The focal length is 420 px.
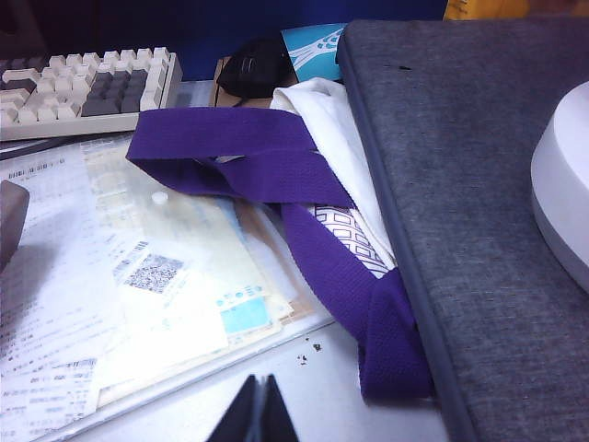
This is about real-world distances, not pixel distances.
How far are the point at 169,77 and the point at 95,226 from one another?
8.82 inches

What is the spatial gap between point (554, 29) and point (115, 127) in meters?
0.430

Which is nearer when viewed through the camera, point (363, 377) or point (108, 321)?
point (363, 377)

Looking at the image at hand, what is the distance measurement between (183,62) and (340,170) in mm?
384

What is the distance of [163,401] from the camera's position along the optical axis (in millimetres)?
214

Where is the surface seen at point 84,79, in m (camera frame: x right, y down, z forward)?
(-0.236, -0.153, 0.460)

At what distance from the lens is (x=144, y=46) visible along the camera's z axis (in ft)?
1.781

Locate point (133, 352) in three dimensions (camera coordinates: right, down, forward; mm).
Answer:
(-93, 74, 235)

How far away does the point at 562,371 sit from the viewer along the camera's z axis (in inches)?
6.67

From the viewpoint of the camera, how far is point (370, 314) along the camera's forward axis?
21.8 centimetres

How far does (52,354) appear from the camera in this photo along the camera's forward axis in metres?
0.234

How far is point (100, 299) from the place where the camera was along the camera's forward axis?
0.861 ft

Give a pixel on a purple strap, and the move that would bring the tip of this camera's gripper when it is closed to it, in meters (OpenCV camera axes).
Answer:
(276,184), offset (-0.006, -0.059, 0.167)

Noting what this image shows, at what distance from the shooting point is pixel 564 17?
40.4 centimetres

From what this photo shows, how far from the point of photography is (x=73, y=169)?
0.385 meters

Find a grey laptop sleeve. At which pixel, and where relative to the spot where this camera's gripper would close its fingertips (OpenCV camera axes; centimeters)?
(479,184), offset (11.6, -5.8, 15.3)

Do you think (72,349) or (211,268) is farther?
(211,268)

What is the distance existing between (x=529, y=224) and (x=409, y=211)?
0.066m

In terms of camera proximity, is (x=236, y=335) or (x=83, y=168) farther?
(x=83, y=168)
